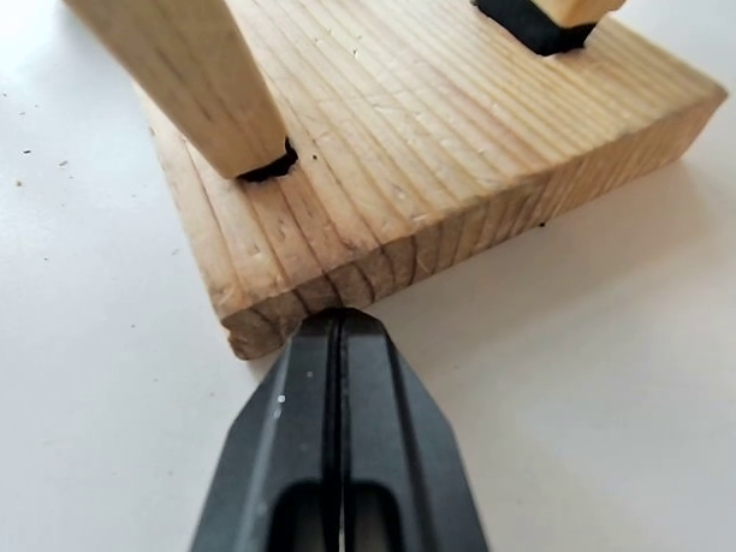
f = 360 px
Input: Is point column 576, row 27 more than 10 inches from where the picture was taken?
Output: No.
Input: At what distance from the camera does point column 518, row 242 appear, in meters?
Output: 0.113 meters.
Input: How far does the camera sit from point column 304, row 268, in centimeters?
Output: 8.0 centimeters.
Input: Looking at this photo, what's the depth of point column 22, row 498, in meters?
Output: 0.075 meters.
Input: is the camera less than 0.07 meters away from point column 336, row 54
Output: No.
